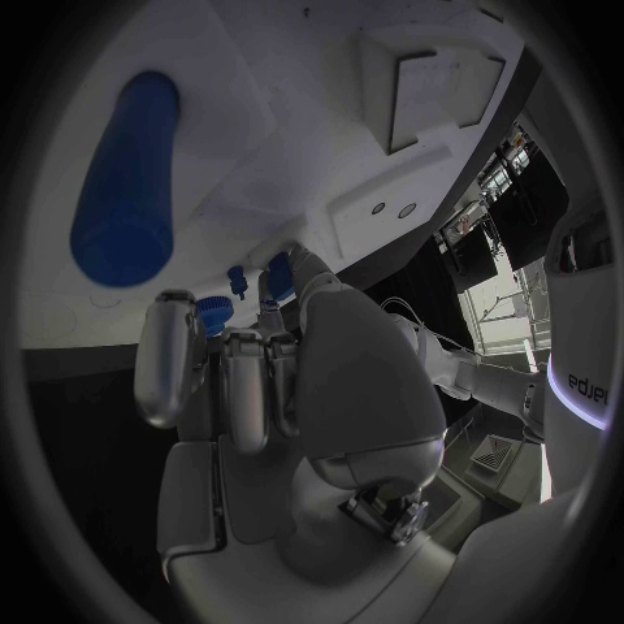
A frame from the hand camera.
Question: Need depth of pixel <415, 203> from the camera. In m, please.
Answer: Roughly 0.147m.

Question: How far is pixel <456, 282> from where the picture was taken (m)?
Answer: Roughly 1.216m.

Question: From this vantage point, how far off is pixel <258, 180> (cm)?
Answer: Roughly 7.3cm.

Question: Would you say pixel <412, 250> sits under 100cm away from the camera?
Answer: Yes.

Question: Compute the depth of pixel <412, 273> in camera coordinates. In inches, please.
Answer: Roughly 50.8in.

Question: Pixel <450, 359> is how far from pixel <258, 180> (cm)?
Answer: Roughly 49.4cm.

